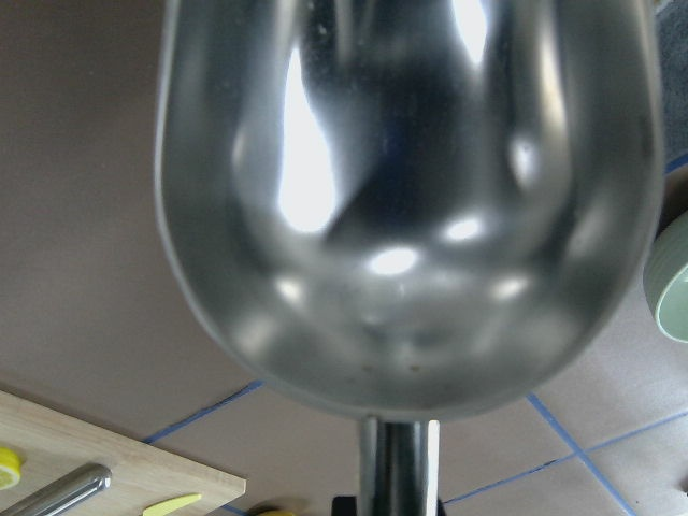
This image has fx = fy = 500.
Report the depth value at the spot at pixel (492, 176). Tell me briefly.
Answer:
131 mm or so.
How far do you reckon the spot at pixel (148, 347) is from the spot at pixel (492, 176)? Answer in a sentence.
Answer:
The distance is about 355 mm.
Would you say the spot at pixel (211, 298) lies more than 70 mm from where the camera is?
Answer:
yes
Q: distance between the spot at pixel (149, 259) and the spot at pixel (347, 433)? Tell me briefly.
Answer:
304 mm
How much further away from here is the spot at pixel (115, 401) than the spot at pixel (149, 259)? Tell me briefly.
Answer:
Around 106 mm, I think.
